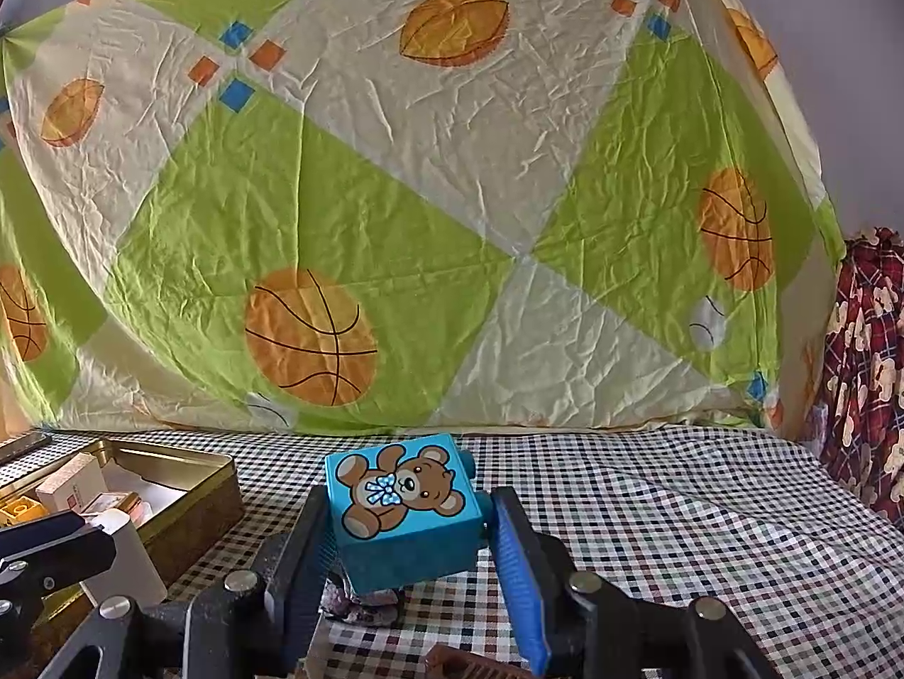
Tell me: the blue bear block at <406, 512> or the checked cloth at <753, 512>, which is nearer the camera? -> blue bear block
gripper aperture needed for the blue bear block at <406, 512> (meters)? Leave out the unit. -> 0.04
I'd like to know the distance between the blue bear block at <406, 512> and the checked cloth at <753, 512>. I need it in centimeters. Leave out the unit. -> 36
